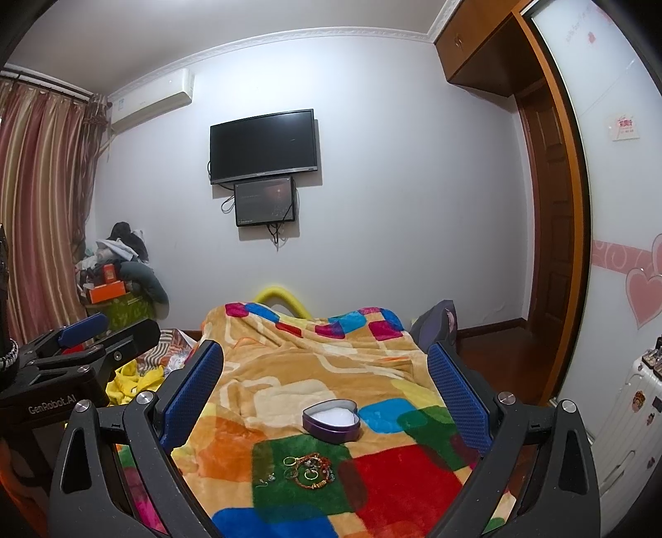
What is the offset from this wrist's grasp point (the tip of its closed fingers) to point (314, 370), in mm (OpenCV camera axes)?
(-19, 190, 444)

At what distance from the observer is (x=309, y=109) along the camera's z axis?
140.9 cm

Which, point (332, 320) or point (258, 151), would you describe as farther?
point (258, 151)

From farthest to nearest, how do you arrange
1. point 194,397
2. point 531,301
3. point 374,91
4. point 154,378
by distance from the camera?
point 531,301 → point 374,91 → point 154,378 → point 194,397

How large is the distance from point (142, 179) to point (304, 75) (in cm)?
147.1

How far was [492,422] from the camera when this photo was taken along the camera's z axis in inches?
2.54

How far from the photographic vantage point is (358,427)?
353 mm

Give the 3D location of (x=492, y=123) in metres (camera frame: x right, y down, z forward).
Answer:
(1.354, -1.190, 1.436)

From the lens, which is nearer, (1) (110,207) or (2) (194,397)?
(2) (194,397)

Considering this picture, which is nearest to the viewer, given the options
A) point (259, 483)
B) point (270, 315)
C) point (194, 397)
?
point (194, 397)

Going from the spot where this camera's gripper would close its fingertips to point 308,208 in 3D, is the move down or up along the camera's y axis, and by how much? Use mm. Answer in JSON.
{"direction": "up", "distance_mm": 452}

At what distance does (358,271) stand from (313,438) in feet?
4.489

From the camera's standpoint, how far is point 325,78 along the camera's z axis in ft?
4.676

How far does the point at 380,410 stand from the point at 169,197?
1.898 meters

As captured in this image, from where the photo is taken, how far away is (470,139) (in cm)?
147.6

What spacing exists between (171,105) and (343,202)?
5.250 ft

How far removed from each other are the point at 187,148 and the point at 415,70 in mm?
1813

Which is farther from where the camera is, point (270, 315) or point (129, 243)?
point (129, 243)

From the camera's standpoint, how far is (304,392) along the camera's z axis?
1.680 ft

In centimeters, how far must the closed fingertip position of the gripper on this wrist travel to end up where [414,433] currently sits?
34.9

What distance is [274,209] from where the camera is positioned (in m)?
1.538

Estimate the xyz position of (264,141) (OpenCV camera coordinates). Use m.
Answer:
(-0.372, -0.846, 1.454)

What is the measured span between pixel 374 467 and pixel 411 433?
0.323ft

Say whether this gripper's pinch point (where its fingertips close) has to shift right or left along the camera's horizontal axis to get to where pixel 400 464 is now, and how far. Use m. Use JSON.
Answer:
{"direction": "right", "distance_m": 0.110}

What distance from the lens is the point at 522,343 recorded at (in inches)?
58.49

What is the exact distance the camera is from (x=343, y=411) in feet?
1.373

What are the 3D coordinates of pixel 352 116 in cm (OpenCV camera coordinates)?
(20.4, -105.8, 147.9)
